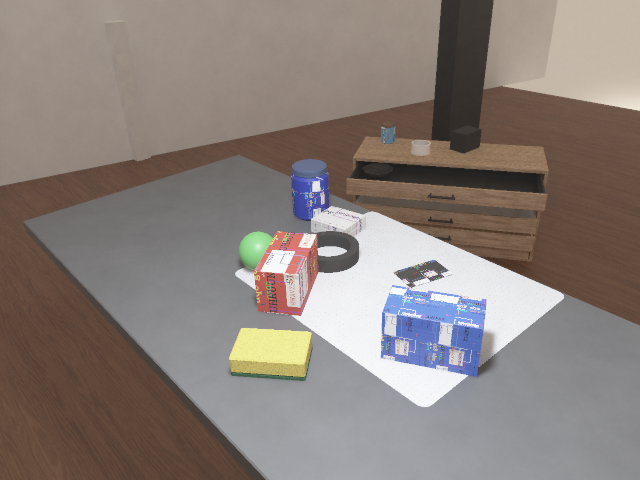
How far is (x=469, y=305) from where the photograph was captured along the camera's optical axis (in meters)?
0.699

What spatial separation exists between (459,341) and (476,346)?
0.021 m

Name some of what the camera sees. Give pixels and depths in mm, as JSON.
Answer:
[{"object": "box", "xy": [338, 221], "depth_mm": 1024}, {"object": "sponge", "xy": [271, 354], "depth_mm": 701}]

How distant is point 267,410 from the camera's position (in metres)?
0.658

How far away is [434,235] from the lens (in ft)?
8.395

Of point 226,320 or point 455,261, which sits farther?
point 455,261

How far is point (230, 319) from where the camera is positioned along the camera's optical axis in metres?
0.819

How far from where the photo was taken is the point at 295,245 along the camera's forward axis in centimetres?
85.7

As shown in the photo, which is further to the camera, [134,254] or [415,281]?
[134,254]

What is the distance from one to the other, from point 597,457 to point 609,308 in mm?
1898

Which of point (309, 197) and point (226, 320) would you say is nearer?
point (226, 320)

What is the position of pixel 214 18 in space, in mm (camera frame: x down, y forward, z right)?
(-1578, 3851, -751)

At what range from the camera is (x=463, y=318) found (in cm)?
67.6

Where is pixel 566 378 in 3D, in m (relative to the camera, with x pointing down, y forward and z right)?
(0.177, 0.690, 0.315)

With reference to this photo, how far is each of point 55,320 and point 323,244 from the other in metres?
1.756

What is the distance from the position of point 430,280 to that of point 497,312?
4.84 inches

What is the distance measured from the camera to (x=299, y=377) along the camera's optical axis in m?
0.698

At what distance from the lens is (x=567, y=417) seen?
24.99 inches
